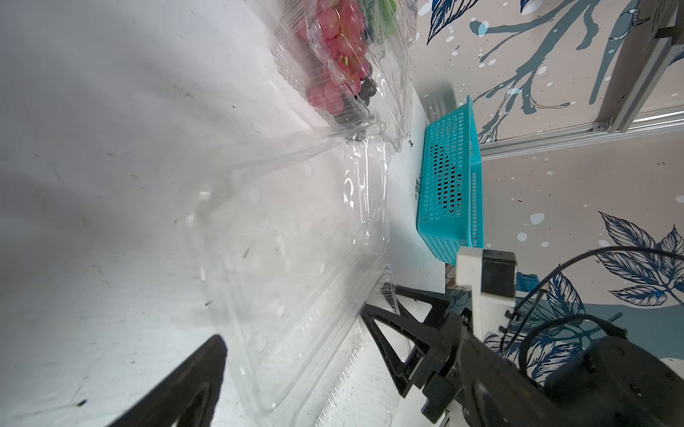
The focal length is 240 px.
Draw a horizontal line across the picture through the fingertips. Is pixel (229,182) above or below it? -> Above.
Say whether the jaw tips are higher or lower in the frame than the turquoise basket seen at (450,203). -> Lower.
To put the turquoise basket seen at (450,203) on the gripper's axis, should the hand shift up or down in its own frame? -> Down.
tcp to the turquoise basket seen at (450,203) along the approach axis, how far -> Around 36.2 centimeters.
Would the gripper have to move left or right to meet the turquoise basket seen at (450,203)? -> Right.
